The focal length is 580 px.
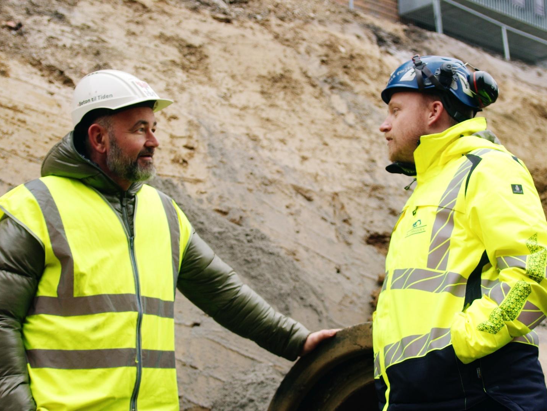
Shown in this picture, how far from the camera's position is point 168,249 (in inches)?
132

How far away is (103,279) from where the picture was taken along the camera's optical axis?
294 cm

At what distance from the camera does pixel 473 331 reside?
2.20 meters

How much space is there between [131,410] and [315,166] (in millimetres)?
4975

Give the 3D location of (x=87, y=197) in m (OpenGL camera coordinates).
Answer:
(-0.99, 0.04, -3.11)

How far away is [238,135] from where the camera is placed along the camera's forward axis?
7300mm

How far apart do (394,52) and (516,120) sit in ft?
9.29

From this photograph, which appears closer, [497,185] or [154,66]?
[497,185]

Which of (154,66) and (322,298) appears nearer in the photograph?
(322,298)

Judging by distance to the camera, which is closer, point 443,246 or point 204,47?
point 443,246

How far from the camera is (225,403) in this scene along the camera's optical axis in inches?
190

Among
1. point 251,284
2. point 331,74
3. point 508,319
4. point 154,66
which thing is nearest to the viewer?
point 508,319

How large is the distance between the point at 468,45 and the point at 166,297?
37.8 ft

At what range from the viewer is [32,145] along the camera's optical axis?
231 inches

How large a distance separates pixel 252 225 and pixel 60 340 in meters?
3.65

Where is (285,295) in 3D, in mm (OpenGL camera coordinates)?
(121, -902, -5858)

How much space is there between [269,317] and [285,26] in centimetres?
666

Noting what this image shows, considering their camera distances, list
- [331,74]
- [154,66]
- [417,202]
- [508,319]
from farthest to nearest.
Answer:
[331,74], [154,66], [417,202], [508,319]

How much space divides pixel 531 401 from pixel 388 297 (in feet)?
2.42

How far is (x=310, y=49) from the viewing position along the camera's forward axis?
9.16m

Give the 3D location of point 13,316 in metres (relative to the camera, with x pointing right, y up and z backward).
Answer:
(-1.21, -0.52, -2.73)

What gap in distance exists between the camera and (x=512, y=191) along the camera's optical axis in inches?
92.2

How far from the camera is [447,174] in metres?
2.64
